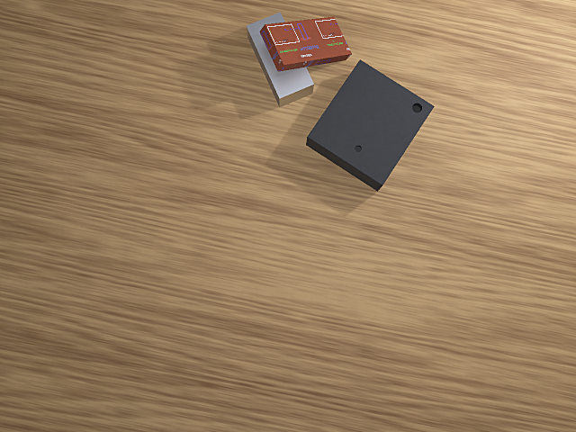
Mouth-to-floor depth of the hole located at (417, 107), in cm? 1
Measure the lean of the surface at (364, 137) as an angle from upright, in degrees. 90
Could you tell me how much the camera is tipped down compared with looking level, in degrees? 81
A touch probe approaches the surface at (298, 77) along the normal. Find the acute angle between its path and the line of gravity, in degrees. 0
